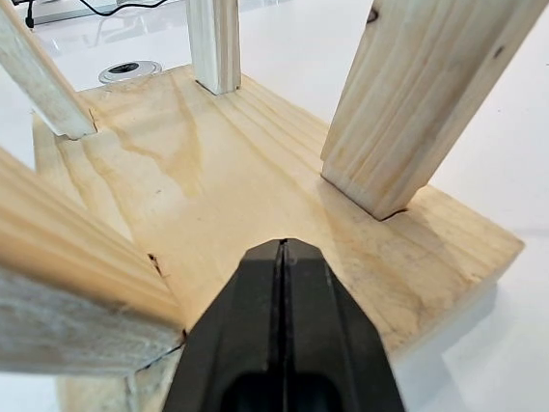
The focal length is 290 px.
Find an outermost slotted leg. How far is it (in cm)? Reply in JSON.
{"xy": [442, 36], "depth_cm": 8.6}
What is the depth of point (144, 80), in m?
0.238
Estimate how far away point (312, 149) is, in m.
0.164
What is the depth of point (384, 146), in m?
0.110
